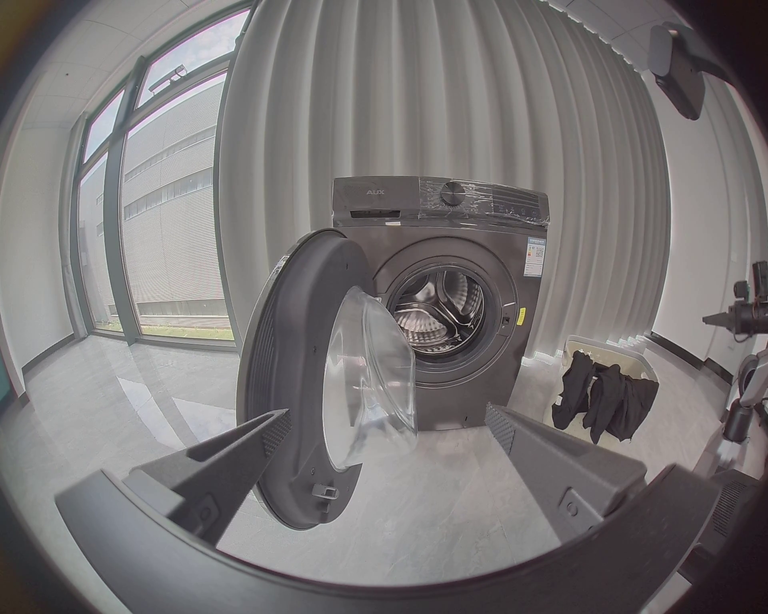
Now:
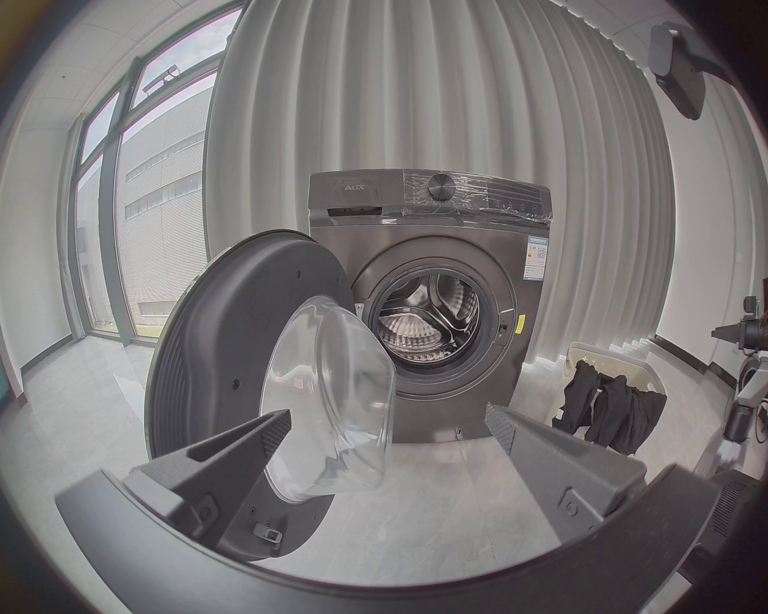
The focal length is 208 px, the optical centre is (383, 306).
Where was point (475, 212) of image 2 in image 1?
[481, 216]
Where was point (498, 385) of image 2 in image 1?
[500, 374]
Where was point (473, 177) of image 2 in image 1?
[480, 185]
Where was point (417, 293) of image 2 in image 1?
[423, 290]
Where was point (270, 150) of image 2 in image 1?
[283, 153]
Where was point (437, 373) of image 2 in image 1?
[444, 362]
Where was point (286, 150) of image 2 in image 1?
[299, 153]
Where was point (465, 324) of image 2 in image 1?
[469, 319]
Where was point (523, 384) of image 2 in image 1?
[523, 377]
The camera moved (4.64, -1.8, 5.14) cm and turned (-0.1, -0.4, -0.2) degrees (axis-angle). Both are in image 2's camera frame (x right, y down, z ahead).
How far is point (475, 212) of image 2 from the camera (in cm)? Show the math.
In image 1: (481, 216)
Lens distortion: too large to triangulate
Estimated depth ≈ 40.9 cm
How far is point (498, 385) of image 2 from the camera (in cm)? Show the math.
In image 1: (500, 374)
Lens distortion: too large to triangulate
Estimated depth ≈ 56.2 cm
